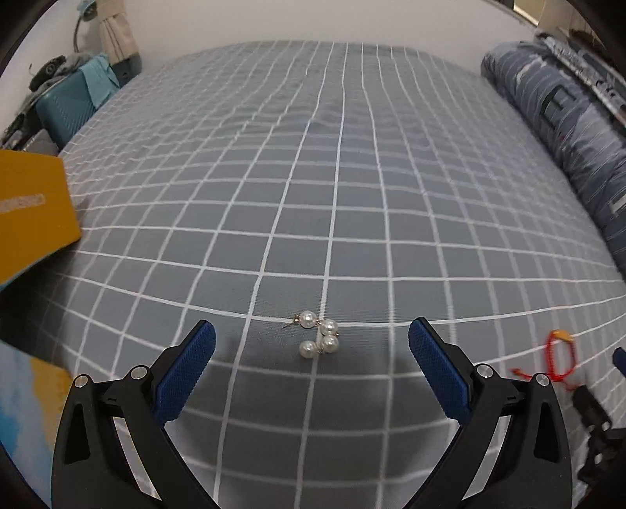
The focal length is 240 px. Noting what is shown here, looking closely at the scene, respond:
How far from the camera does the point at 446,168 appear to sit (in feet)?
0.915

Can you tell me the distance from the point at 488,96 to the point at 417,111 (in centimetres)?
40.9

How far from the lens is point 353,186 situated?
0.794ft

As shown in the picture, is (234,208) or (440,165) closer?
(234,208)

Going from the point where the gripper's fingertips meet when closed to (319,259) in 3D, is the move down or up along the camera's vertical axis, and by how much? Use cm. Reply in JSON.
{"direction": "up", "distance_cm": 3.3}

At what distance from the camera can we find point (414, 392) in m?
0.128

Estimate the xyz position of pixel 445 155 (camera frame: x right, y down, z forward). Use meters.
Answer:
(0.203, -0.154, 0.300)

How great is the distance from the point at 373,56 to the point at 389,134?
0.483 metres

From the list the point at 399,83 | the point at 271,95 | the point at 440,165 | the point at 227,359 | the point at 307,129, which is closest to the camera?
the point at 227,359

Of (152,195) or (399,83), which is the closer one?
(152,195)

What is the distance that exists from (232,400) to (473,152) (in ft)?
1.529

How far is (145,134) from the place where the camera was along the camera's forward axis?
0.344m

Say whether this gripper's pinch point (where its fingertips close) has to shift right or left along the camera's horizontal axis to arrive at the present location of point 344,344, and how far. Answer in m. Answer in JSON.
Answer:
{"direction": "right", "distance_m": 0.022}

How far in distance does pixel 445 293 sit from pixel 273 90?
49.3cm

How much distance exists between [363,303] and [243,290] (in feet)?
0.286

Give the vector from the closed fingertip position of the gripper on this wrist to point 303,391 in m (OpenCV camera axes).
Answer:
(-0.004, 0.047, 0.000)

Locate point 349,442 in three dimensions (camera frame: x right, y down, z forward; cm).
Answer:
(2.3, 11.0, 11.1)

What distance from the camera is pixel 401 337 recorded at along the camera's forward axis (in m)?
0.151

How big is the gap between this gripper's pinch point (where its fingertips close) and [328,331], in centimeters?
2.6

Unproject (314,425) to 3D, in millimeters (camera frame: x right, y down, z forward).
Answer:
(2, 100, 118)

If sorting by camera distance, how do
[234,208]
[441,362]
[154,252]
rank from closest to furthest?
[441,362]
[154,252]
[234,208]

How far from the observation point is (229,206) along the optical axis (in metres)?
0.222

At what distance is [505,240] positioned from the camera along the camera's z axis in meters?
0.205

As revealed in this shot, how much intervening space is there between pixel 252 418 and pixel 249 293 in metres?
0.088

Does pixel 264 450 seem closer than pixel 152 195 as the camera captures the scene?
Yes

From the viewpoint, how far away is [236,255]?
0.189 metres

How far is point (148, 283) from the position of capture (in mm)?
170
